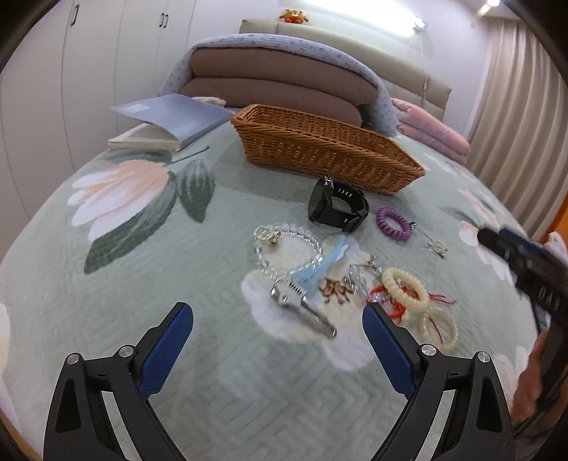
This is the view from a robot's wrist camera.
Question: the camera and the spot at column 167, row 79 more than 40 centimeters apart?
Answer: Yes

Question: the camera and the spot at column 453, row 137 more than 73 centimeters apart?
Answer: Yes

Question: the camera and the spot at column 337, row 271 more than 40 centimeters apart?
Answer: No

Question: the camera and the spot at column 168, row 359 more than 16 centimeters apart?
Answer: No

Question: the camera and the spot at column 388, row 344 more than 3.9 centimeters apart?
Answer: Yes

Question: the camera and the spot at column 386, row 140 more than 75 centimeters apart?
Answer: No

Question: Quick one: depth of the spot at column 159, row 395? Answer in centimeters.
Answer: 9 centimeters

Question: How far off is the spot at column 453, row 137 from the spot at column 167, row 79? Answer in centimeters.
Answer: 161 centimeters

